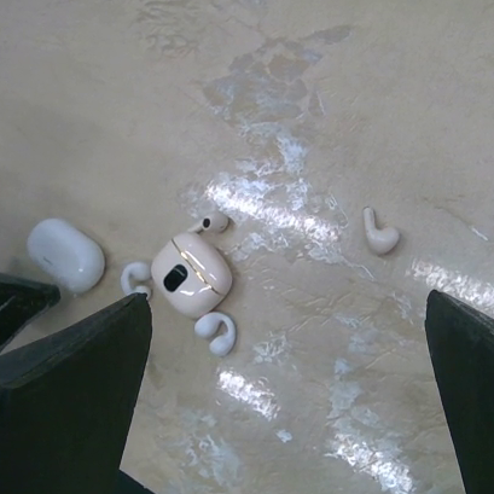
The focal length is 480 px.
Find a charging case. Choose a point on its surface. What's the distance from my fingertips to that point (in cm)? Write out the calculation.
Where the fingertips would meet: at (286, 302), depth: about 14.9 cm
Charging case: at (191, 273), depth: about 29.8 cm
Ahead = object depth - fingertip depth = 29.8 - 14.9 = 14.9 cm
Right of the fingertips: about -6.1 cm
Down from the fingertips: about 0.0 cm
Straight-line distance = sqrt(ahead^2 + right^2 + down^2) = sqrt(14.9^2 + (-6.1)^2 + 0.0^2) = 16.1 cm
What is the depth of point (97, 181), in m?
0.366
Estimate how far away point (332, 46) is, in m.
0.330
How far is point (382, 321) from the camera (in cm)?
28.0
